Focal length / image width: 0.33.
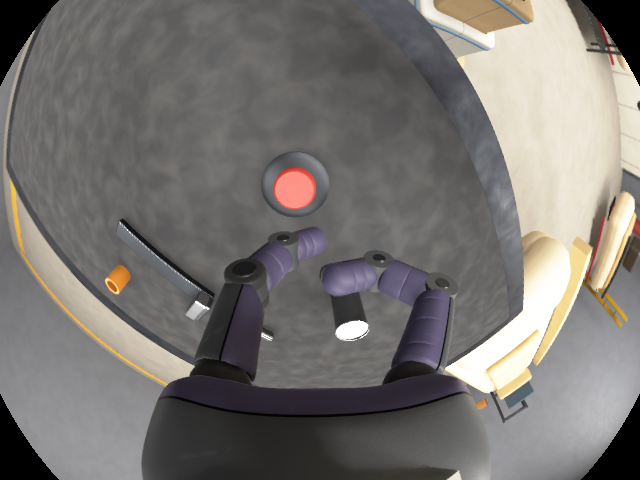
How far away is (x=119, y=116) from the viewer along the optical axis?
190mm

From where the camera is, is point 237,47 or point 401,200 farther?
point 401,200

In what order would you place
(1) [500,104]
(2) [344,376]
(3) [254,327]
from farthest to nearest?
(1) [500,104]
(2) [344,376]
(3) [254,327]

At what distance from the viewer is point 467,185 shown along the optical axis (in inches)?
11.41

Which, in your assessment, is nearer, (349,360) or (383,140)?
(383,140)

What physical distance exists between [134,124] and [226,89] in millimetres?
165

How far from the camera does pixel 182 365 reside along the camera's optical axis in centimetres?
225.7

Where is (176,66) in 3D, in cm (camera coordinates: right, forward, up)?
(-19.5, 17.5, 23.6)

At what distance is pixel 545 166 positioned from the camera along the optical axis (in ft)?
3.569

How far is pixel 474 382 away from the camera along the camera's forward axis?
1.493 metres

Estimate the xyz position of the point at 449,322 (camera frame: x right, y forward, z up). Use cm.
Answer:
(4.9, 6.6, -3.1)

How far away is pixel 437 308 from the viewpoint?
0.071 meters

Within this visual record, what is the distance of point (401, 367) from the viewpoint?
0.053 m

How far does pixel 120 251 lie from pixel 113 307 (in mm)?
287

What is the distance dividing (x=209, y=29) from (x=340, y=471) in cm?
37.1

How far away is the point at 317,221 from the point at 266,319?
24.4cm

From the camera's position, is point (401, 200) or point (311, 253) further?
point (401, 200)

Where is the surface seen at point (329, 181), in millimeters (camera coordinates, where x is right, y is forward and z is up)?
(13, 281, 79)

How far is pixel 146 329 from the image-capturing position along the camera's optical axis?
0.451 metres

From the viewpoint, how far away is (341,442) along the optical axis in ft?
0.077

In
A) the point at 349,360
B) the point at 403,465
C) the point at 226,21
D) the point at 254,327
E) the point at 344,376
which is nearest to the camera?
the point at 403,465

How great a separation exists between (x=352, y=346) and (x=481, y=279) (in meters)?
0.362

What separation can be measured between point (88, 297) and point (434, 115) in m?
3.675
